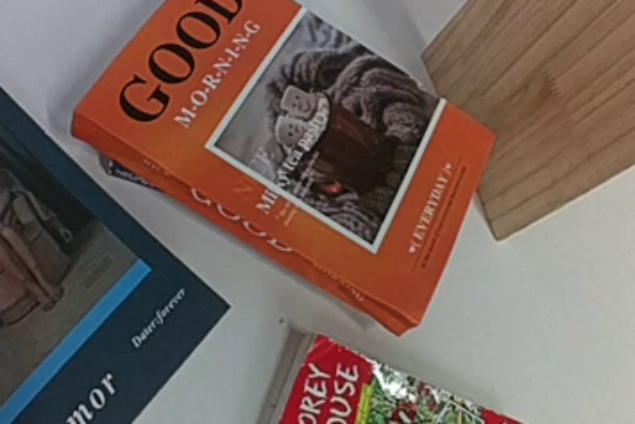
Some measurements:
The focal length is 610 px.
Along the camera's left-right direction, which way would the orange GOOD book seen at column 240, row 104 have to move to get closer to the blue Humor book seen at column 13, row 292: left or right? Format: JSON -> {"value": "left"}
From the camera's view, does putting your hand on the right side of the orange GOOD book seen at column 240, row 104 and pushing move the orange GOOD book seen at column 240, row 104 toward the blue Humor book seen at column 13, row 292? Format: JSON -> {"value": "yes"}
